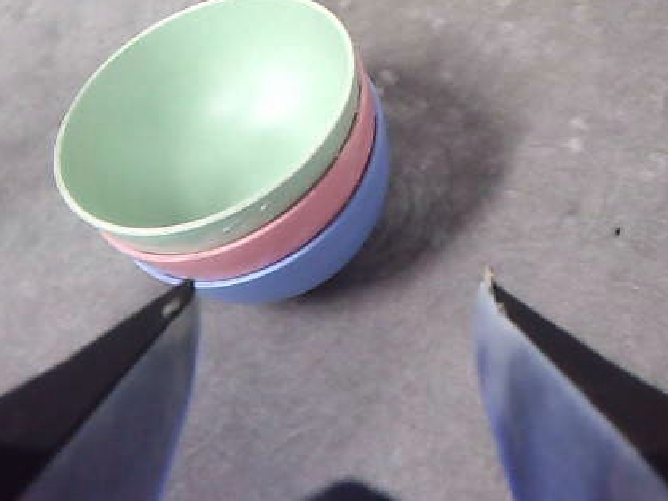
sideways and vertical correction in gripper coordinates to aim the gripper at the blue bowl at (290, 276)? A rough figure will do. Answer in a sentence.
The gripper should go 2cm left and 9cm down.

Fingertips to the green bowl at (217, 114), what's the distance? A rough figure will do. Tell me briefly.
Around 28cm to the green bowl at (217, 114).

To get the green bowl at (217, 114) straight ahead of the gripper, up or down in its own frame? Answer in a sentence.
Go down.

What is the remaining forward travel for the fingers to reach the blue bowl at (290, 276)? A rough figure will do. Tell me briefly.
The blue bowl at (290, 276): 16cm.

